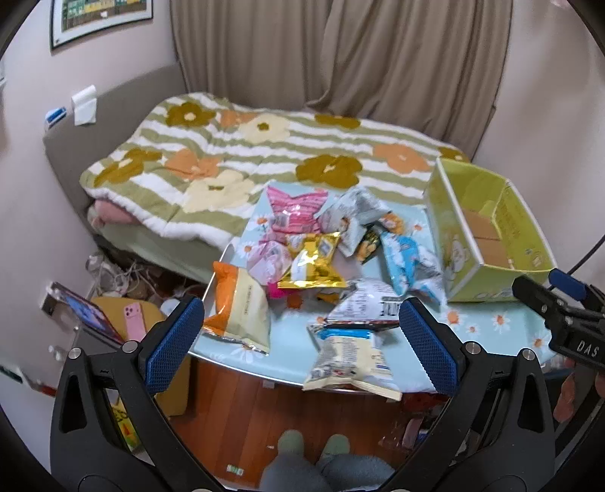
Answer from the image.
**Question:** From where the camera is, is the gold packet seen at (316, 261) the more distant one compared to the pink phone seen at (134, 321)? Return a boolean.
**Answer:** False

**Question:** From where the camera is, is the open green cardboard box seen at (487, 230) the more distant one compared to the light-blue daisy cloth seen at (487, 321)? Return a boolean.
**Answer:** True

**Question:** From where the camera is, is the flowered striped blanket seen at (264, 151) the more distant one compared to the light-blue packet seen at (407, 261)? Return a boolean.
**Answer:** True

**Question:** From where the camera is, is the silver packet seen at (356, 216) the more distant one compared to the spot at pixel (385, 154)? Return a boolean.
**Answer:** False

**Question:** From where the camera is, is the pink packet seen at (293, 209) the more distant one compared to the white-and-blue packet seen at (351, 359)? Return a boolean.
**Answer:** True

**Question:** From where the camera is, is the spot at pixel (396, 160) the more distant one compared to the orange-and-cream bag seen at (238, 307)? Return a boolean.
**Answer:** True

